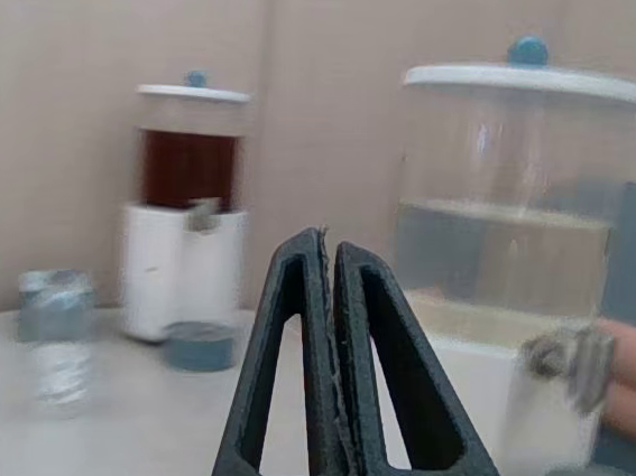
Input: Is the surface at (x=35, y=101) nearer to the camera than the surface at (x=380, y=175), or the other way round?
Output: The surface at (x=35, y=101)
Input: What's the camera's distance to the surface at (x=212, y=25) (feet)? A rough figure will do. Write numbers in words.
Output: Five feet
Input: Are the camera and the surface at (x=53, y=5) separated by more than 2 feet?
Output: Yes
Input: Is the surface at (x=122, y=176) nearer to the camera than the surface at (x=130, y=374), or the other way round?
Output: The surface at (x=130, y=374)
Input: Depth of the surface at (x=62, y=90) from the viewer (feet)? A rough figure will do. Write numbers in words.
Output: Four feet
Input: What is the direct line distance between the surface at (x=380, y=175) and the surface at (x=122, y=176) (feet)? A rough figure will do. Write numbers in words.
Output: Two feet
